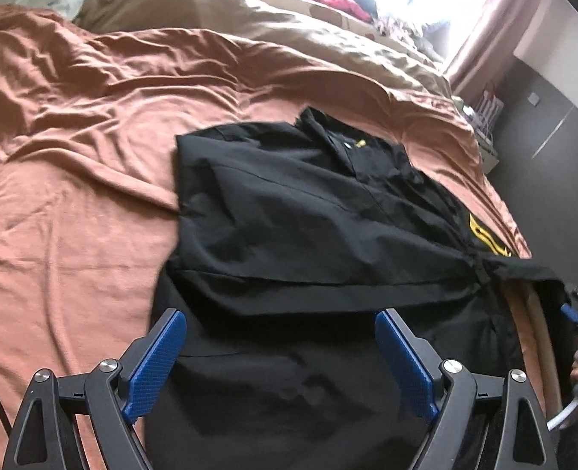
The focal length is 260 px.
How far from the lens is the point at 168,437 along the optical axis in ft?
0.453

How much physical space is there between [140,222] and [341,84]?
54.1 cm

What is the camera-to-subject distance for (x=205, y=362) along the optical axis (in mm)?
180

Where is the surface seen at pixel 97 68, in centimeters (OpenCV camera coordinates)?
(-36.1, -32.2, 32.6)

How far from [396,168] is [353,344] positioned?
354 mm

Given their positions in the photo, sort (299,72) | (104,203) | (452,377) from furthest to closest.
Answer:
(299,72) > (104,203) > (452,377)

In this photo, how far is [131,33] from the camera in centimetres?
39.8

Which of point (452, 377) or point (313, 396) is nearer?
point (452, 377)

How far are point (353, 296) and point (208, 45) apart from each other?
1.918ft

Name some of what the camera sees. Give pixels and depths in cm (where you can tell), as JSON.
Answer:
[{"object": "rust-brown bedsheet", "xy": [54, 180], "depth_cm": 23.0}, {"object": "yellow logo", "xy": [486, 236], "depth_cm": 48.8}, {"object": "dark wall", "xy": [567, 163]}, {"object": "beige duvet", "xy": [234, 9]}, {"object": "large black garment", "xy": [302, 232], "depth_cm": 27.9}]

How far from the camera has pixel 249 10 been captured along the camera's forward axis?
60.0 centimetres

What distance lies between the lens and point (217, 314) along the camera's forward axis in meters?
0.209

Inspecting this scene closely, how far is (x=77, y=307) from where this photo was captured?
17.4 cm

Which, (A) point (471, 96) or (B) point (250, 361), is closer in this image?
(B) point (250, 361)

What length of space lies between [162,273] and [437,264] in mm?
347

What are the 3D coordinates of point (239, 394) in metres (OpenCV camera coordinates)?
(-0.037, 0.125, 0.176)

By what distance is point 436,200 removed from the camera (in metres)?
0.466

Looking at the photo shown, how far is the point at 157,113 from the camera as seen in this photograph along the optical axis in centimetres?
36.1
